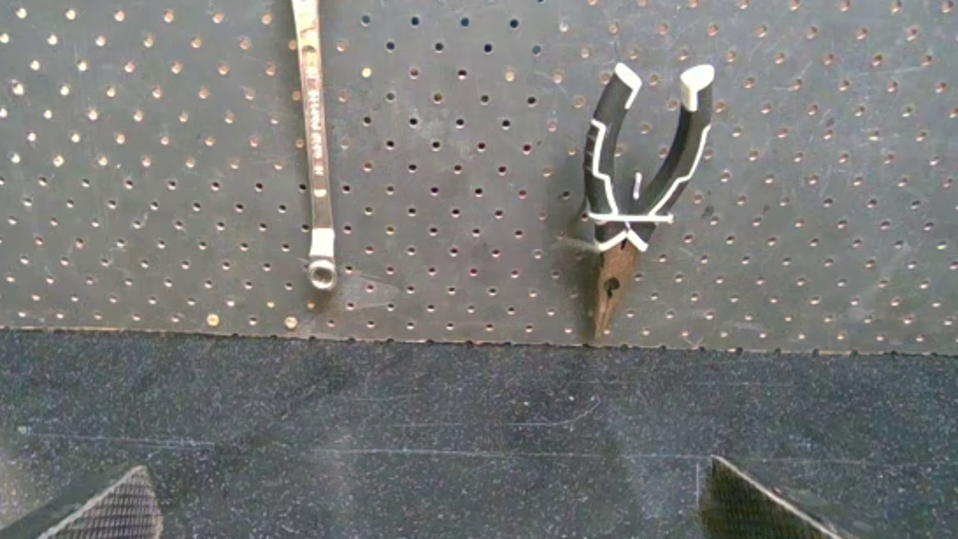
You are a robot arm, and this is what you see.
How far must the arm move sideways so the gripper is aligned with the pegboard at (850,144)?
a) left 228 mm
b) right 228 mm
Answer: b
How far must the arm move sideways so the gripper is aligned with the wrench at (313,127)?
a) left 71 mm
b) right 71 mm
Answer: a
I need the approach-axis distance from the fingertips to the wrench at (313,127).
a) 239 mm
b) 142 mm
c) 405 mm
d) 684 mm
Answer: a
Robot, how far up or down in your own frame do you need to shift to line up with the wrench at (313,127)? Give it in millimetres.
Answer: Up 13 mm.
